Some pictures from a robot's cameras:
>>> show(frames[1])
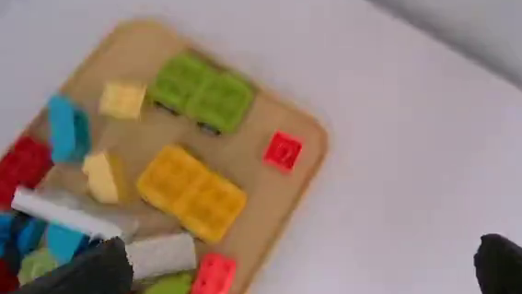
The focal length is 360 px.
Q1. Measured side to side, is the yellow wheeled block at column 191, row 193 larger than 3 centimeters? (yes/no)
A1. yes

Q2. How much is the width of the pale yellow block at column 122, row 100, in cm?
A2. roughly 4.4 centimeters

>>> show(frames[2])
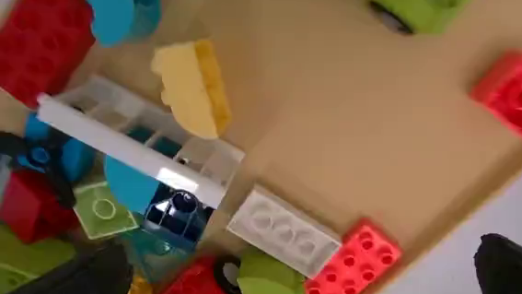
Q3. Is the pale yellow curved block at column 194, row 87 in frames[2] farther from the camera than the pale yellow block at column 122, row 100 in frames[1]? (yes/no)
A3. no

